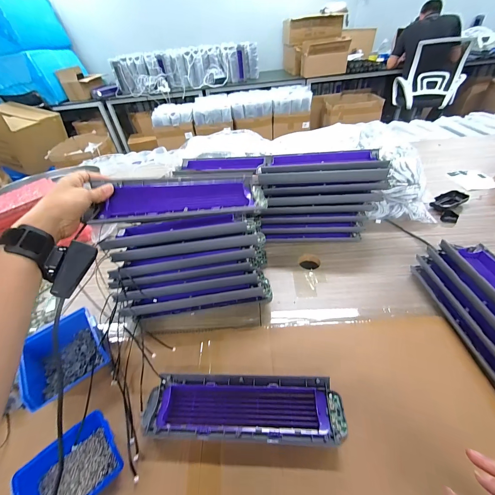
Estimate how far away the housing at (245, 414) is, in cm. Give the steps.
Edges: (146, 406), (345, 414)
Physical size: about 30.0 cm
Size in pixels = sqrt((345 - 146)^2 + (414 - 406)^2) = 199 px
Focal length: about 250 px
Distance = focal length * physical size / size in pixels = 250 * 30.0 / 199 = 37.7 cm
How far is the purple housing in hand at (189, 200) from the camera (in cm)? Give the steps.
Edges: (101, 204), (264, 196)
Physical size: about 27.8 cm
Size in pixels = sqrt((264 - 101)^2 + (204 - 196)^2) = 163 px
Distance = focal length * physical size / size in pixels = 250 * 27.8 / 163 = 42.6 cm
